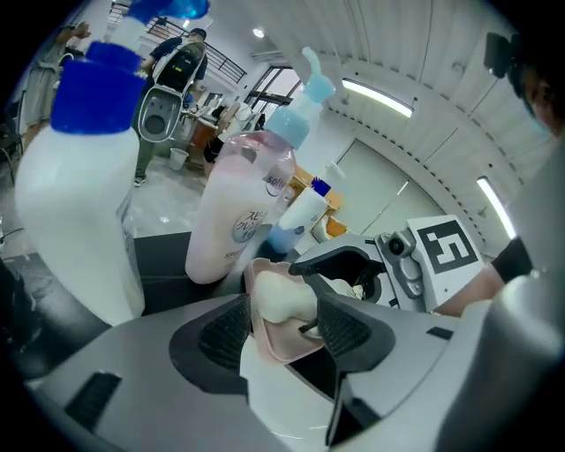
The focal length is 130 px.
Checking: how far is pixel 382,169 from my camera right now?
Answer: ~275 cm
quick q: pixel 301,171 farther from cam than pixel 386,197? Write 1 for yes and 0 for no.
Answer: 1
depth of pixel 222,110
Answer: ~468 cm
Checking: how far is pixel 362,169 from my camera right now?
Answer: ~301 cm
